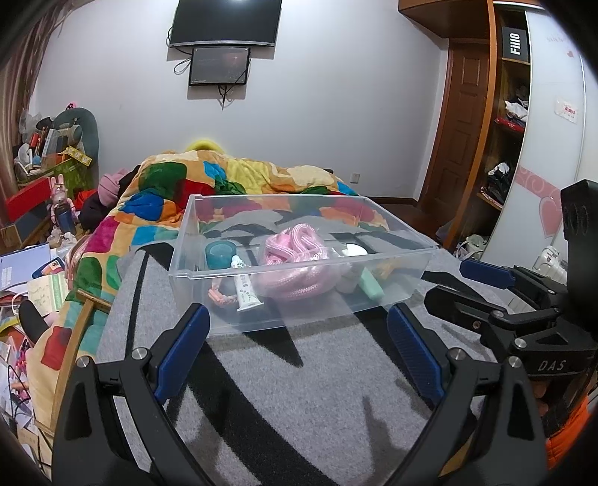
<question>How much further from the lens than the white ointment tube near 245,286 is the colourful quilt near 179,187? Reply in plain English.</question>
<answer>Roughly 46 cm.</answer>
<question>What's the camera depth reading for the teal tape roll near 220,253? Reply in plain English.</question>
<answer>Depth: 26 cm.</answer>
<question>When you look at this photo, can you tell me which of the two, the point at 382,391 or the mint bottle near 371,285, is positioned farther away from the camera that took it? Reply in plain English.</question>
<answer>I think the mint bottle near 371,285.</answer>
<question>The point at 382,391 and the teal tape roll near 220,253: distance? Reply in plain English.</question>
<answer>Roughly 22 cm in a straight line.</answer>
